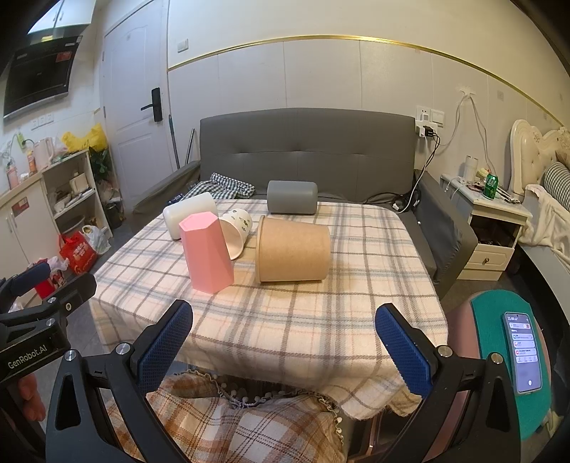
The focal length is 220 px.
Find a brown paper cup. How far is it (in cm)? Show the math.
Pixel: (291, 251)
Edge pixels: (256, 248), (330, 248)
Size in pixels = 330 - 256 = 74 px
Physical size ~ 8.6 cm
Distance from the camera = focal length * physical size / size in pixels = 220 * 8.6 / 74 = 25.6 cm
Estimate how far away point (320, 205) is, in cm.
51.1
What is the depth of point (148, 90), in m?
1.077
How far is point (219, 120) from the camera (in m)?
1.042
